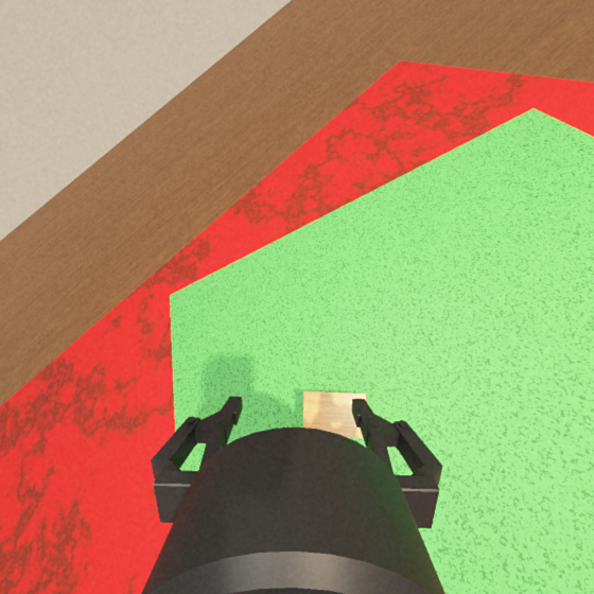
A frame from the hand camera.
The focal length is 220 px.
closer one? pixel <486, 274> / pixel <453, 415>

pixel <453, 415>

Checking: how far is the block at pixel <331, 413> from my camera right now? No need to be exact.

around 19 centimetres

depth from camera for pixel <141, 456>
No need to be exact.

around 28 centimetres

